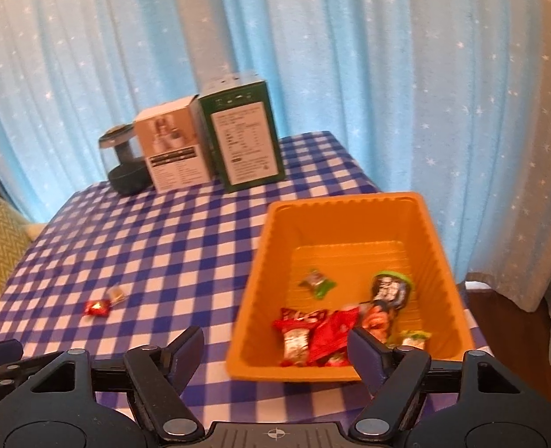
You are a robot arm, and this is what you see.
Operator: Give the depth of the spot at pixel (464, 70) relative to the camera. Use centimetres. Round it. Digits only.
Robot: 68
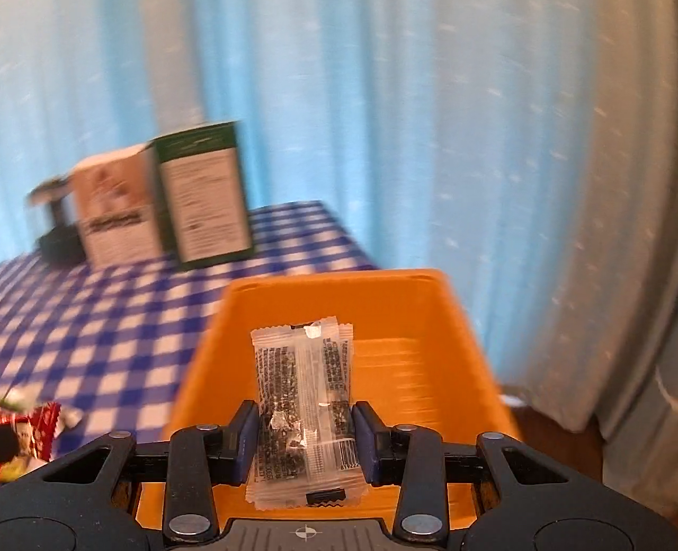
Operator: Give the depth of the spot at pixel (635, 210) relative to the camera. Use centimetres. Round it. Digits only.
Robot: 78
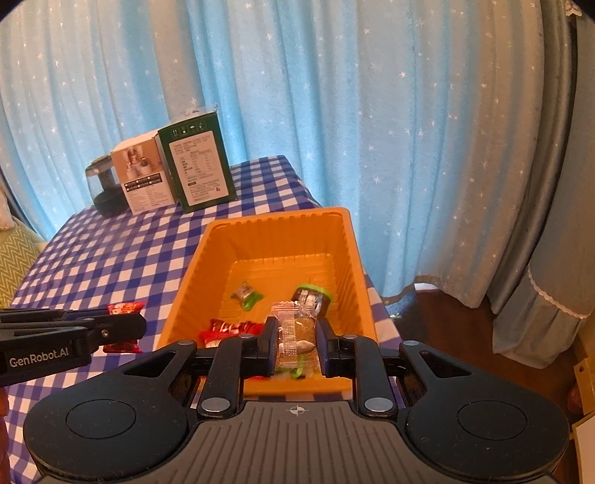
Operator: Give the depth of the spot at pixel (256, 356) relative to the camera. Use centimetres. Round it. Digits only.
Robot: 9
